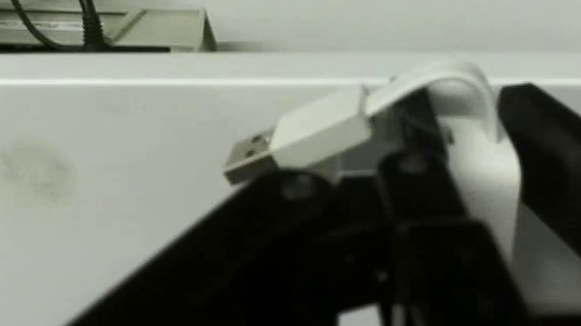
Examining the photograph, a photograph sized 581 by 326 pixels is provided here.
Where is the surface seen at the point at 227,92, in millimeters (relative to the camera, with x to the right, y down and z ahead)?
(-14, -16, 173)

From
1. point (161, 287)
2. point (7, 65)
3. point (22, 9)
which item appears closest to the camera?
point (161, 287)

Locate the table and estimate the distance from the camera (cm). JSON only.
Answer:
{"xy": [10, 270], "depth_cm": 20.7}

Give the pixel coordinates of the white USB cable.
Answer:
[492,187]

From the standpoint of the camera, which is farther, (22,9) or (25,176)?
(22,9)

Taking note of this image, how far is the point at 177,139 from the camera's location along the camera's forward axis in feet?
0.593

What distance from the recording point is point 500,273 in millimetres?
93

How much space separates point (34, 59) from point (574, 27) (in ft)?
1.212

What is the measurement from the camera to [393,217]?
0.365 feet

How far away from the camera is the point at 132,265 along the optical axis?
19.9 cm

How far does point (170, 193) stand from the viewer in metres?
0.188

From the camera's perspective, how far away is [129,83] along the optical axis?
0.578 feet

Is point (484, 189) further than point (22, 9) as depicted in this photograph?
No

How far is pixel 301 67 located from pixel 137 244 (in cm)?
6.2

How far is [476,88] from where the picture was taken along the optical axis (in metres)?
0.147

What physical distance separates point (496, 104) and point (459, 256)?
0.060m

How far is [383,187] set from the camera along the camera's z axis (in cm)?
12.3

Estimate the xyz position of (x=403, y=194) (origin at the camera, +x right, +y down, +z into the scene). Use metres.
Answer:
(0.018, 0.005, 0.120)
